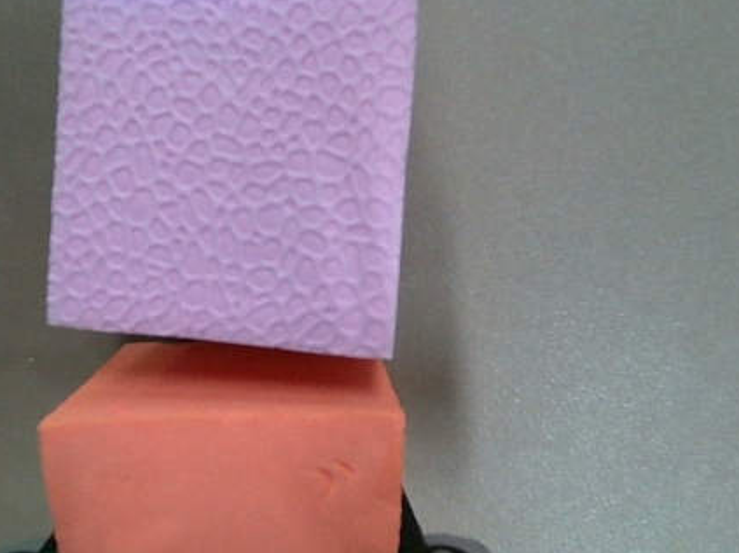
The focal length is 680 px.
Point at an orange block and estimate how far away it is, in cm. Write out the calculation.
Position in the image: (224, 477)
Opposite edges: (51, 504), (399, 504)
Size in pixels = 399 − 51 = 348 px
Real size ≈ 5.9 cm
Depth = focal length × real size / size in pixels = 680 × 5.9 / 348 = 11.5 cm
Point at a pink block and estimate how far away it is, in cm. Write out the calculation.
Position in the image: (231, 136)
Opposite edges: (56, 152), (405, 173)
Size in pixels = √((405 − 56)² + (173 − 152)²) = 350 px
Real size ≈ 5.9 cm
Depth = focal length × real size / size in pixels = 680 × 5.9 / 350 = 11.5 cm
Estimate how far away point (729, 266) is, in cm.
15.8
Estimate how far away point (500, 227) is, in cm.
16.6
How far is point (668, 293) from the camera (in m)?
0.160
